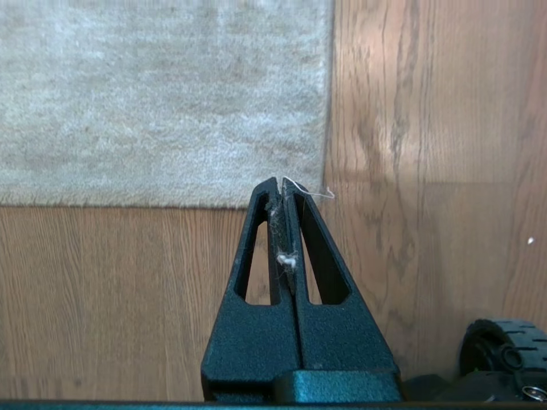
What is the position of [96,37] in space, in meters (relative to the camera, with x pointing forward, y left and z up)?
(0.504, 0.250, 0.237)

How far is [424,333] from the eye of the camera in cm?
57.8

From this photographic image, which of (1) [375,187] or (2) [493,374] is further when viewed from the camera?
(1) [375,187]

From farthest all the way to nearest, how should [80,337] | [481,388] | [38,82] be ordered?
[80,337] → [38,82] → [481,388]

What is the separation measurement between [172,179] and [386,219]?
0.318m

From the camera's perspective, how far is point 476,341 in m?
0.531

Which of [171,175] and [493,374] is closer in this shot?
[493,374]

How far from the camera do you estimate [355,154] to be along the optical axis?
54.4cm

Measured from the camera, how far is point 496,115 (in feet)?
1.788

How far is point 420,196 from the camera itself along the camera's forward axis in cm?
55.4

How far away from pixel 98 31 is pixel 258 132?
0.266 meters

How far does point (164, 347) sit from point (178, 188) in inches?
9.98

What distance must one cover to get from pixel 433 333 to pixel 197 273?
0.373 meters

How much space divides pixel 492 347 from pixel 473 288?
0.319ft

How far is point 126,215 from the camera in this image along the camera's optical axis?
1.773 ft

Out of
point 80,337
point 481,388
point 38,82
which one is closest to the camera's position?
point 481,388

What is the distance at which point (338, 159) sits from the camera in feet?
1.786

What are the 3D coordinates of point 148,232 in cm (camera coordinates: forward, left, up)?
(54.5, 18.9, -4.1)

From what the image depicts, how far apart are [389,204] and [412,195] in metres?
0.036

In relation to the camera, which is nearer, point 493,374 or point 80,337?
point 493,374

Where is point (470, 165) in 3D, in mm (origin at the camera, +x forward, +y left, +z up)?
(552, -282, 56)

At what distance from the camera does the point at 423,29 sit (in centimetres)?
52.8

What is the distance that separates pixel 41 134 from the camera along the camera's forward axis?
20.35 inches
